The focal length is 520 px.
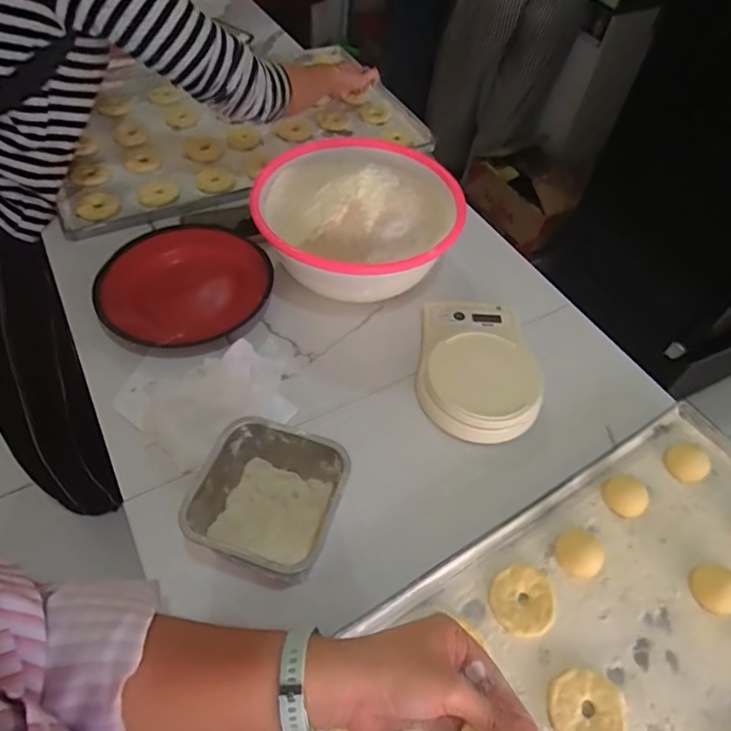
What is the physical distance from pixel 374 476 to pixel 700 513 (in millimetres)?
336

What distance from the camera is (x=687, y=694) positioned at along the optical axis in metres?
0.44

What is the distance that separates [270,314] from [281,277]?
0.232 feet

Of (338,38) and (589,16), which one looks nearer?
(589,16)

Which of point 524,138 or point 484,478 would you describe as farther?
point 524,138

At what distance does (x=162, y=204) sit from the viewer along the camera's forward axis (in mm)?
792

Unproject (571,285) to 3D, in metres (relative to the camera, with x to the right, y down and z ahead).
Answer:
(0.637, -0.249, 1.611)

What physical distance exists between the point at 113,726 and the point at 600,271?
1537mm

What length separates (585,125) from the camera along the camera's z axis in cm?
160.7

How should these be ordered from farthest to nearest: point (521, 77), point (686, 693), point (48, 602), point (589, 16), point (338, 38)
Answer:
point (338, 38) > point (521, 77) > point (589, 16) > point (686, 693) > point (48, 602)

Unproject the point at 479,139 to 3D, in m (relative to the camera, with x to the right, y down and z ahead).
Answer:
(0.398, -0.785, 1.808)

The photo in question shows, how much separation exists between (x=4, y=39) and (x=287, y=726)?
0.78m

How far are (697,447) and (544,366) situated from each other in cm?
18.2

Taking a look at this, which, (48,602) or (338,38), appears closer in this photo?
(48,602)

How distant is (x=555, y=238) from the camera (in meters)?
1.58

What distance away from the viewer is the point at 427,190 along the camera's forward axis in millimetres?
661

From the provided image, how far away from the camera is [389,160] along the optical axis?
0.70 metres

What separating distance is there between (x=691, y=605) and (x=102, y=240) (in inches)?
32.91

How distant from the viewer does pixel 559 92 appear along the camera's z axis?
1.56 meters

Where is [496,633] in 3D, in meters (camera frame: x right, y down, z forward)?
(0.115, 0.235, 0.456)

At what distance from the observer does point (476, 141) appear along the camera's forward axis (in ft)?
5.95

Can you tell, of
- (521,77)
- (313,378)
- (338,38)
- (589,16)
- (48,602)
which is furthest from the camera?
(338,38)

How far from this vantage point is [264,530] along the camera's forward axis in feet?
1.61
